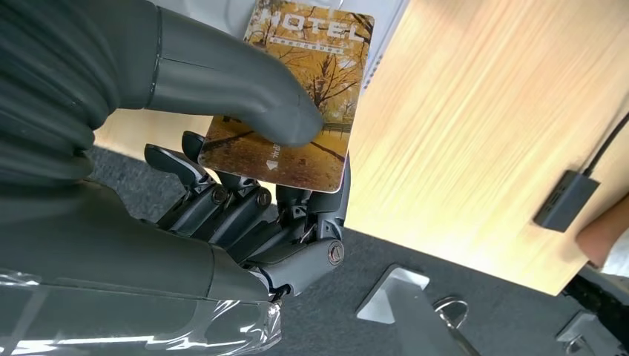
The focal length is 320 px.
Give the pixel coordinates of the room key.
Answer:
(334,81)

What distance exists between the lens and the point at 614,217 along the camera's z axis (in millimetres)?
395

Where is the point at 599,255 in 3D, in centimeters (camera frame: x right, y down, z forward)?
(35.8, 9.2, 39.5)

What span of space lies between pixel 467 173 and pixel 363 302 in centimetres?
131.1

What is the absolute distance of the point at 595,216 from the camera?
0.410m

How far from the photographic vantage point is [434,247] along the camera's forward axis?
0.320 meters

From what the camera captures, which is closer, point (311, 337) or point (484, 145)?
point (484, 145)

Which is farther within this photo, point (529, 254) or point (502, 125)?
point (529, 254)

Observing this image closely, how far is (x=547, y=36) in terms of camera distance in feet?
0.838

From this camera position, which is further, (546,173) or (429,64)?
(546,173)

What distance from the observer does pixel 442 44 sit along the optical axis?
226mm

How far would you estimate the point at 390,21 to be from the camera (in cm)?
20.4

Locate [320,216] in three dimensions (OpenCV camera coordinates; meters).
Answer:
(0.003, 0.015, 0.136)

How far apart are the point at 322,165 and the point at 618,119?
0.387m

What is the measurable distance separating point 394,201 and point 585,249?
0.322m

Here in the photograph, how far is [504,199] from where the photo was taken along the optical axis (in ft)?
1.074

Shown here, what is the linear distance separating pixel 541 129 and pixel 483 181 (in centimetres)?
7.3

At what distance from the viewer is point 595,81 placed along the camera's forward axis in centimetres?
29.8
